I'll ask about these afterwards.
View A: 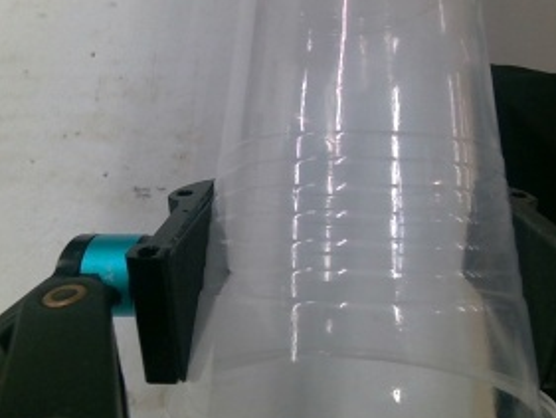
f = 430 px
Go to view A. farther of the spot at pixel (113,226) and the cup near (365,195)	spot at pixel (113,226)
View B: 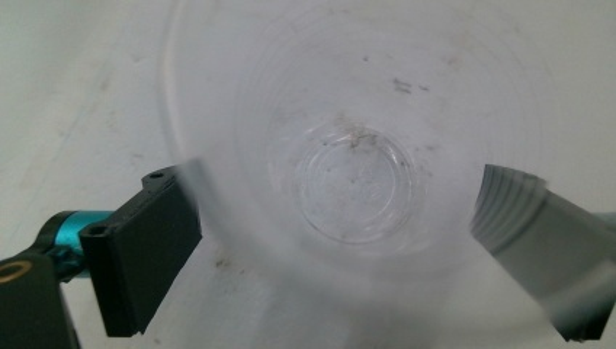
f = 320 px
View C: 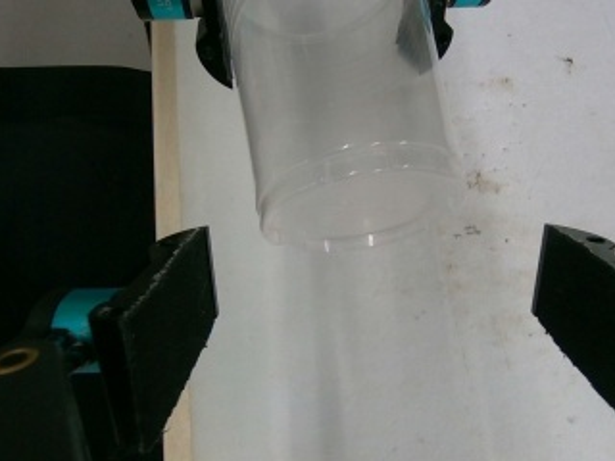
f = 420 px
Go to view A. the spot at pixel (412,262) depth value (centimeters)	8.1
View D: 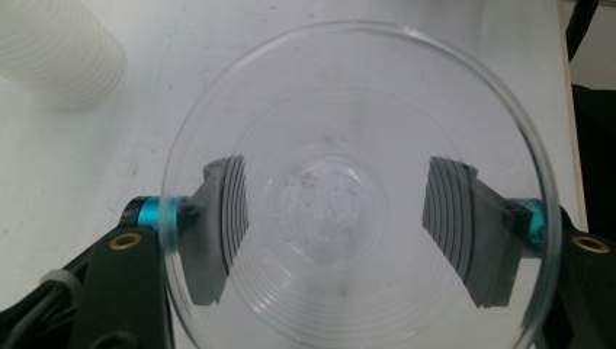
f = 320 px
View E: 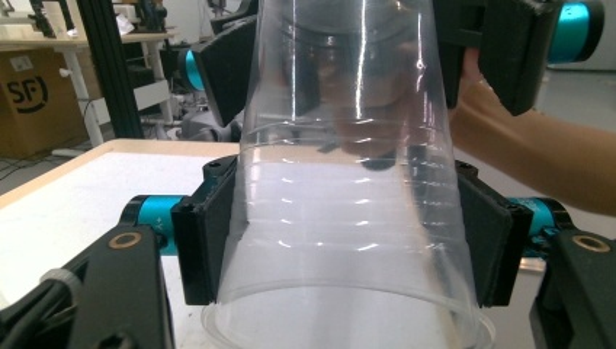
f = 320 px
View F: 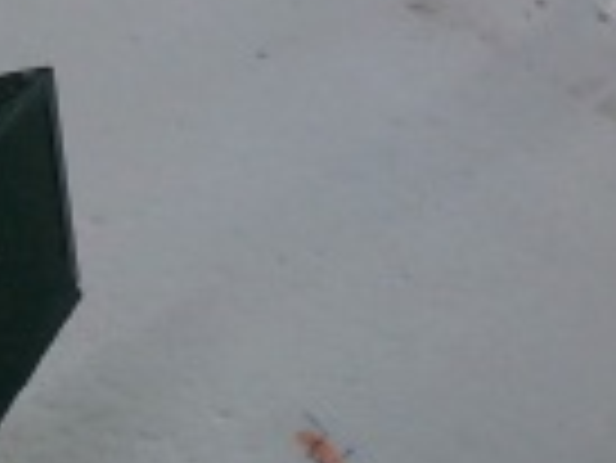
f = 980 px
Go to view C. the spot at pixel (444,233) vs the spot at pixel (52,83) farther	spot at pixel (52,83)
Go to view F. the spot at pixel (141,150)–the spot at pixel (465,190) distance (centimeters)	6.1
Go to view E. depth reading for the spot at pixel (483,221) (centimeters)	8.1
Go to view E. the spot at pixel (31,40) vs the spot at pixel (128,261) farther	spot at pixel (31,40)
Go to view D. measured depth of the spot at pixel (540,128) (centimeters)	21.8
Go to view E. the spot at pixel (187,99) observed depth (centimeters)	304.5
